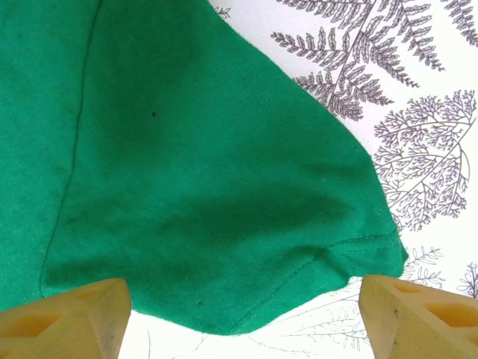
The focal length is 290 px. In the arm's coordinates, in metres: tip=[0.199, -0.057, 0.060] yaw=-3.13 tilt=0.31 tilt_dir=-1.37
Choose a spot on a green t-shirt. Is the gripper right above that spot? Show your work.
Green t-shirt: pixel (169, 166)
Spot straight below the gripper: (248, 242)
Gap right in the image ≈ -0.037 m
Gap up in the image ≈ 0.036 m
Image right, in the arm's axes = (cos(yaw), sin(yaw)) = (cos(-3.13), sin(-3.13)) = (-1.000, -0.012)
Image up, in the arm's axes = (-sin(yaw), cos(yaw)) = (0.012, -1.000)
Move = gap right · image right + gap up · image up = -0.037 · (-1.000, -0.012) + 0.036 · (0.012, -1.000) = (0.037, -0.036) m
Target = tip + move = (0.199, -0.057) + (0.037, -0.036) = (0.236, -0.093) m
Length of the move = √(0.037² + (-0.036)²) = 0.052 m
Lined up (within 0.02 m)? 0.052 ≥ 0.02, so no
